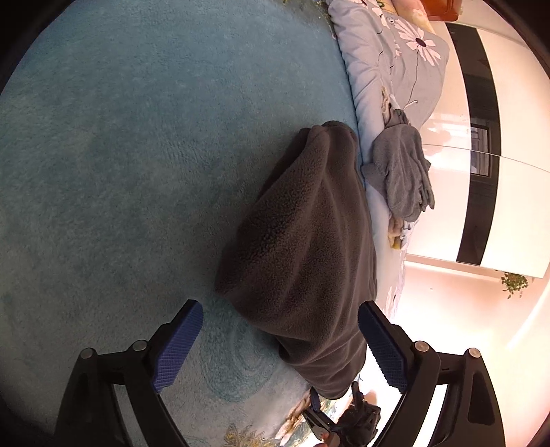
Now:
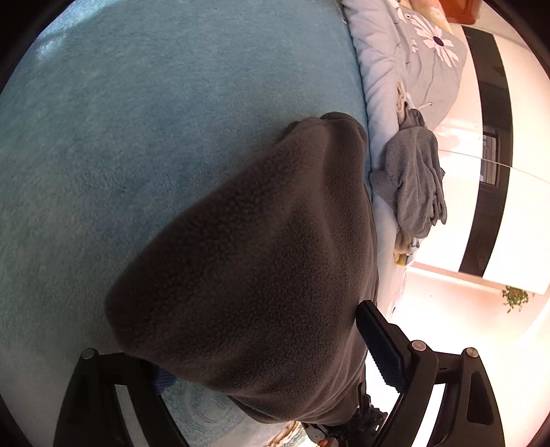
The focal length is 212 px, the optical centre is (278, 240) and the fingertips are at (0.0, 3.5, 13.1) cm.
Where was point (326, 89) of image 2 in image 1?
[323, 100]
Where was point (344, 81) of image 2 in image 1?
[336, 91]
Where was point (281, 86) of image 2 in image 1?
[293, 101]
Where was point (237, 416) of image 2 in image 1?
[266, 371]
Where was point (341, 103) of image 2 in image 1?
[335, 110]
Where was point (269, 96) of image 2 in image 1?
[285, 109]
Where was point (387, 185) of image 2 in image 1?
[376, 175]
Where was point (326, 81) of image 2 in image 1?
[322, 93]
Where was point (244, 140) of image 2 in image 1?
[273, 139]
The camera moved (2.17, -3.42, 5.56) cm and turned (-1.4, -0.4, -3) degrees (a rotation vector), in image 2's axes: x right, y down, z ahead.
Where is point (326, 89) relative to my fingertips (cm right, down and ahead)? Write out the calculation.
Match in image 1: (323, 100)
Lens distortion: too large to triangulate
Estimated depth ≈ 17.6 cm
Right of the camera ≈ 5.0 cm
Down from the camera ≈ -15.8 cm
Offset = (right, down, depth) - fingertips = (5.0, -15.8, 17.6) - (0.0, 3.5, 13.1) = (5.0, -19.3, 4.5) cm
Between the fingers? no
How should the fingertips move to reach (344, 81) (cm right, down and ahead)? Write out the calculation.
Match in image 1: (336, 91)
Lens distortion: too large to triangulate
Estimated depth ≈ 20.3 cm
Right of the camera ≈ 8.4 cm
Down from the camera ≈ -20.3 cm
Offset = (right, down, depth) - fingertips = (8.4, -20.3, 20.3) - (0.0, 3.5, 13.1) = (8.4, -23.8, 7.2) cm
Between the fingers? no
